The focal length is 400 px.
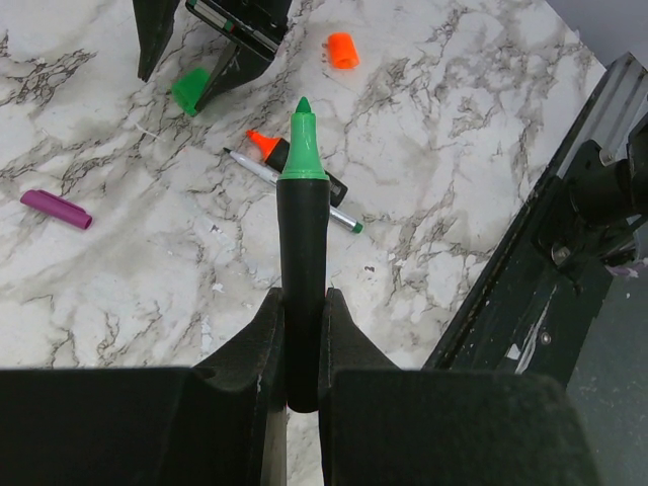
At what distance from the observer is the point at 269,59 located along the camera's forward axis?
261mm

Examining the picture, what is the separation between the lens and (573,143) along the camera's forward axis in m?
0.51

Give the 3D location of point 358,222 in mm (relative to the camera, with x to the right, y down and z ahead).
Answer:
(28, -23, 352)

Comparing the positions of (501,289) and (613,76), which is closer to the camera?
(501,289)

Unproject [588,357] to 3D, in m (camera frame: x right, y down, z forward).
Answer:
(0.281, 0.118, 0.421)

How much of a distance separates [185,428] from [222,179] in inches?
12.06

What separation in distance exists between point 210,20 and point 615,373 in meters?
0.51

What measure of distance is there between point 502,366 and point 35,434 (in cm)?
41.2

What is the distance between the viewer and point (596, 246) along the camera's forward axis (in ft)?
1.51

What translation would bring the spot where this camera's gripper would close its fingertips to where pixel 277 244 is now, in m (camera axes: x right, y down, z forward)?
(-0.034, -0.022, 0.180)

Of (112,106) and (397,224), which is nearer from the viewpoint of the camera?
(112,106)

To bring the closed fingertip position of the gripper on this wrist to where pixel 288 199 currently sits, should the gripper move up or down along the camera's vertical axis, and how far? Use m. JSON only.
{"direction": "up", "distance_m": 0.033}

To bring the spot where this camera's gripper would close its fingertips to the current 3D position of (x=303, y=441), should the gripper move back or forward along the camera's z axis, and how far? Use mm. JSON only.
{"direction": "back", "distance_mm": 93}

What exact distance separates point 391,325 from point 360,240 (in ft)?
0.26

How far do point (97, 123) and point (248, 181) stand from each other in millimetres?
121

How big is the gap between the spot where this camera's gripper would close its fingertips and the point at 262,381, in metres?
0.08

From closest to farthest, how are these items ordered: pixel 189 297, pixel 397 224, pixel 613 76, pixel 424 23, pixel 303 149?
pixel 303 149 < pixel 189 297 < pixel 397 224 < pixel 424 23 < pixel 613 76

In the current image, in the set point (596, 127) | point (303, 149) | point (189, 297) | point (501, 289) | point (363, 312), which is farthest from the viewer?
point (596, 127)

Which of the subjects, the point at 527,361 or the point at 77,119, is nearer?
the point at 77,119

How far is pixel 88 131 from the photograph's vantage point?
11.67 inches

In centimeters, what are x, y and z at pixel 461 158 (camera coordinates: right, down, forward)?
(14.6, -9.7, 43.1)

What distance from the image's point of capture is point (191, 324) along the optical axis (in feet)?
0.95

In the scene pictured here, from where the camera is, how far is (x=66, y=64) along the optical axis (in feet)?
0.99

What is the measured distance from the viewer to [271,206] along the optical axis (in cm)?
33.6

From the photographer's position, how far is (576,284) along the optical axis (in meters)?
0.44

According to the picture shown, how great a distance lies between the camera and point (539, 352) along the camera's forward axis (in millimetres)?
398

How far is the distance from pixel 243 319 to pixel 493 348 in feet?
0.80
